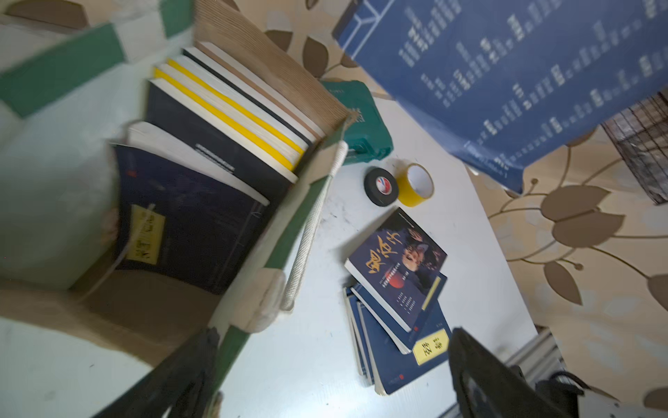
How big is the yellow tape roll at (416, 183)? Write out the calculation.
Actual span ≈ 7.7 cm
Opposite edges: (405, 171), (422, 202)
Apparent span = sqrt((422 - 405)^2 + (202 - 171)^2) = 35 px
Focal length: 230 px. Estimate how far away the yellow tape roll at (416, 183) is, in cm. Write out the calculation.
Depth = focal length * actual span / apparent span = 230 * 7.7 / 35 = 50.6 cm
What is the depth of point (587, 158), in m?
0.570
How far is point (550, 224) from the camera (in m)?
0.635
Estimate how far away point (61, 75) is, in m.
0.142
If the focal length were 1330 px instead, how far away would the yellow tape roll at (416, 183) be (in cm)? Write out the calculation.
Depth = focal length * actual span / apparent span = 1330 * 7.7 / 35 = 292.6 cm
